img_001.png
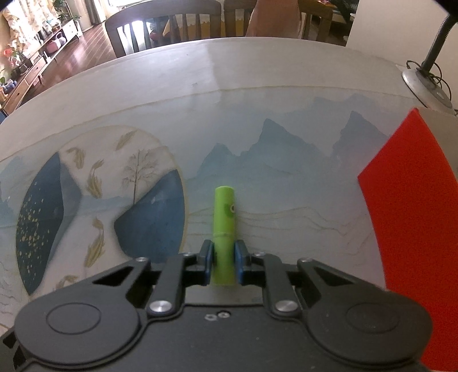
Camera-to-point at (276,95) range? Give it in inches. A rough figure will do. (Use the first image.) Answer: The point at (276,95) sits about 10 in away.
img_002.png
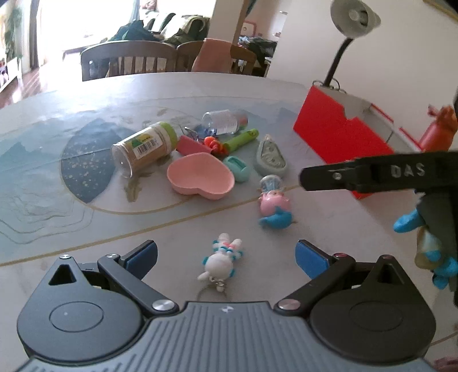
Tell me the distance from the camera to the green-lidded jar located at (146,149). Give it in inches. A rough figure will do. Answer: It's roughly 9 in from the lens.
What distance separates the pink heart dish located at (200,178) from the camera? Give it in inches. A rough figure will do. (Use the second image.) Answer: The pink heart dish located at (200,178) sits about 10 in away.
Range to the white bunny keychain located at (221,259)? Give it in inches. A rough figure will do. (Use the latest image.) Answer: It's 7 in away.
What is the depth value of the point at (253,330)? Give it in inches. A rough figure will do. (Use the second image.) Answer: Around 2 in.
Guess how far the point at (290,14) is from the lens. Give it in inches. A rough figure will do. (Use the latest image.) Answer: About 35 in from the camera.
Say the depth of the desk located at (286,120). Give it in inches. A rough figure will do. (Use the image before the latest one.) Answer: Maybe 9 in.
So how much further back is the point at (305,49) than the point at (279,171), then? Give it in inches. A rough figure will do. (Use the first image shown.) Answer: The point at (305,49) sits 5 in further back.
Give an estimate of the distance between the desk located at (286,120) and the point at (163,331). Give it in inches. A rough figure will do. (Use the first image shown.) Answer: Roughly 9 in.
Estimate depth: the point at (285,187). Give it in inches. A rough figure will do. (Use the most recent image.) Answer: 12 in, roughly.
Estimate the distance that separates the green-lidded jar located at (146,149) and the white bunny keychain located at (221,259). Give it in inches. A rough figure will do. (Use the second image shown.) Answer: Estimated: 6 in.
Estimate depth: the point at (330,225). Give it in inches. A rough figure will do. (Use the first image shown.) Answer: 7 in.
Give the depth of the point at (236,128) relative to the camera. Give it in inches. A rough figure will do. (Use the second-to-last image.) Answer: Its depth is about 9 in.
